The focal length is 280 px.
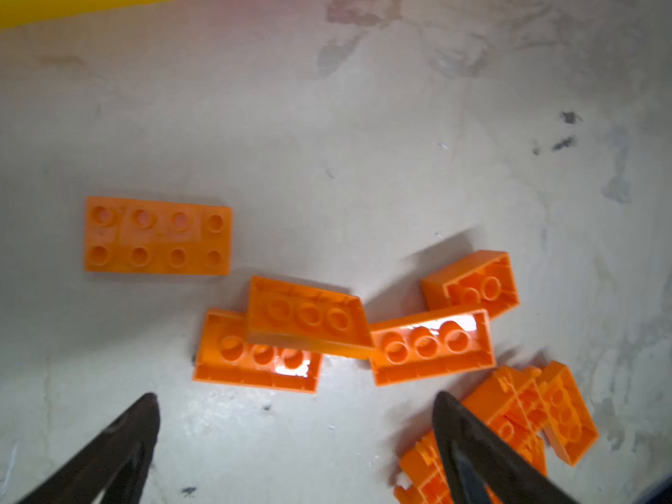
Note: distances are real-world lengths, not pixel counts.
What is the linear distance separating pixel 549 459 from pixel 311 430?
0.197 metres

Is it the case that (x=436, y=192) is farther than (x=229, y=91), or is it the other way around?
(x=436, y=192)

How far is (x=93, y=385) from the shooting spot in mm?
123

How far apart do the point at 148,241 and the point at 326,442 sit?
146mm

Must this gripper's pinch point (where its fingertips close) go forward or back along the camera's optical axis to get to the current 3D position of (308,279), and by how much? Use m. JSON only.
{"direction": "forward", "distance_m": 0.067}

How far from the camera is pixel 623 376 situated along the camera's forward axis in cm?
27.2

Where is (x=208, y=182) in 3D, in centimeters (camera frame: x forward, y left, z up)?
(13.7, 6.6, 3.4)

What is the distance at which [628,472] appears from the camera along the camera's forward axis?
282mm

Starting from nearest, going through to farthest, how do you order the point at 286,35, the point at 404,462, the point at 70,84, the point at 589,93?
the point at 70,84
the point at 286,35
the point at 404,462
the point at 589,93

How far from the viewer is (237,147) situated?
14.1cm

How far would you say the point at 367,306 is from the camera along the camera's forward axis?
17.7 centimetres

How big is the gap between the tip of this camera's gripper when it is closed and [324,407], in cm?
8.5

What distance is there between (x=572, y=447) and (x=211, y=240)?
288 millimetres

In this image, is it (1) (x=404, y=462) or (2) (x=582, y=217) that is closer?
(1) (x=404, y=462)

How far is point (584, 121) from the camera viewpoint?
23.6 cm

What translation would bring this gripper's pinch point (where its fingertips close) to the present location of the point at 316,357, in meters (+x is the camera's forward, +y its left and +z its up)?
(0.058, -0.003, -0.004)

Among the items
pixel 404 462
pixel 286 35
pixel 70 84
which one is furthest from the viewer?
pixel 404 462

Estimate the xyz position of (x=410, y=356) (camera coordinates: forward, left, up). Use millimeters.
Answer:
(173, -41, -56)

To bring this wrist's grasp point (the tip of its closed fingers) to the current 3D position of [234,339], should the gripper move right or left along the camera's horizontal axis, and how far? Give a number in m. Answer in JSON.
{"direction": "left", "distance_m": 0.037}

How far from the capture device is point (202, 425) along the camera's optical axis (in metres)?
0.144

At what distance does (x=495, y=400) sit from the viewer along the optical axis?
0.636 feet

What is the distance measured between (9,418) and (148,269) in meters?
0.089

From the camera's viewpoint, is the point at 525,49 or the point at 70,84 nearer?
the point at 70,84

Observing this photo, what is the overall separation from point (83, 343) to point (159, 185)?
7.9 cm

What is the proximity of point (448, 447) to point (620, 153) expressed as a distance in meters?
0.274

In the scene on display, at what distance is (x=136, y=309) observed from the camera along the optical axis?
12.8 cm

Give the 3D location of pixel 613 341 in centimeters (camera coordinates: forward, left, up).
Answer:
(26.4, -21.7, -6.6)
